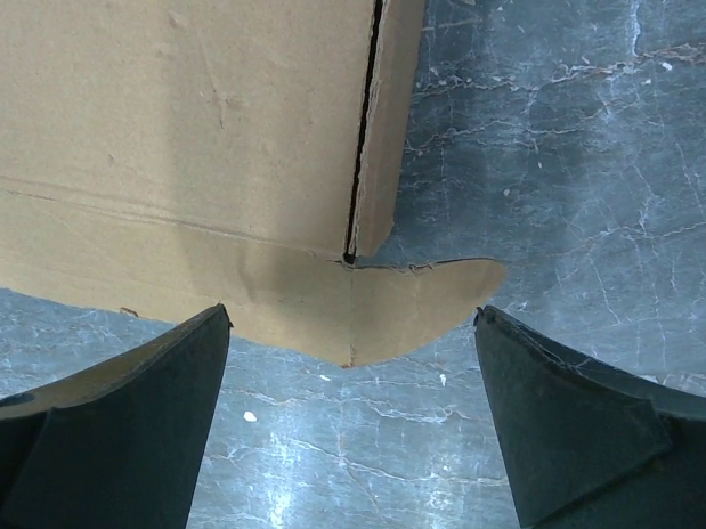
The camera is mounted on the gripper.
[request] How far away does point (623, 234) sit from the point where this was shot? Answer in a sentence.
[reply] In this image, the depth of point (623, 234) is roughly 6.8 in.
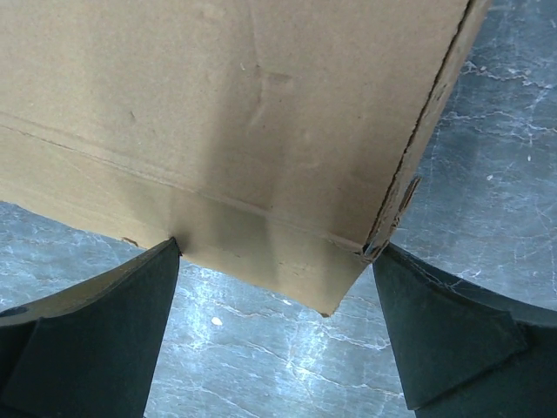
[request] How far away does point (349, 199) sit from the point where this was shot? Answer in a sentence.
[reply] In this image, the depth of point (349, 199) is roughly 3.9 in.
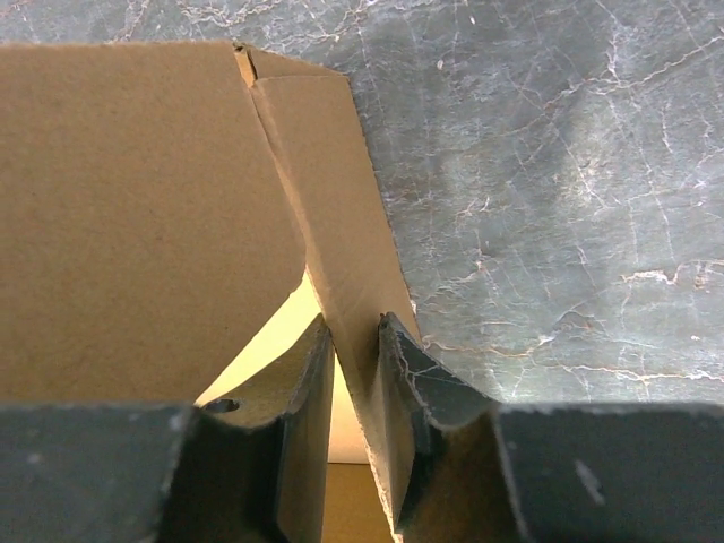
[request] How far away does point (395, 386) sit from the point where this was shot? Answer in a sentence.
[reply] In this image, the depth of point (395, 386) is roughly 3.4 in.
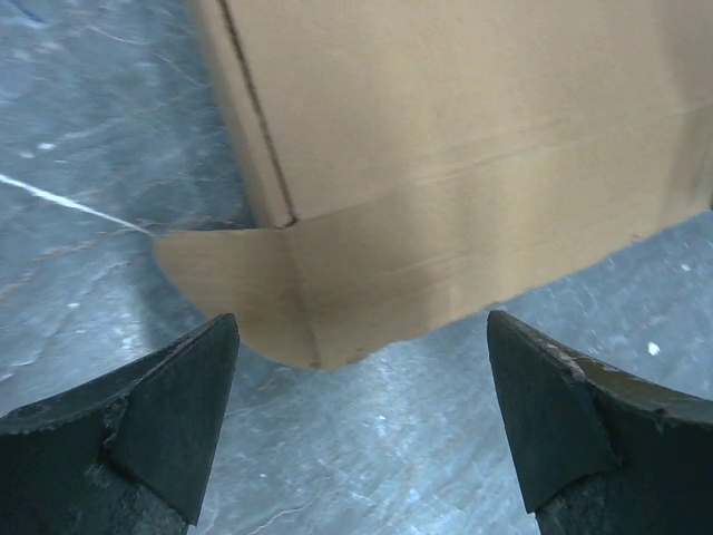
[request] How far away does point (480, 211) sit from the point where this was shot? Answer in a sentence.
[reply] In this image, the depth of point (480, 211) is roughly 6.0 in.
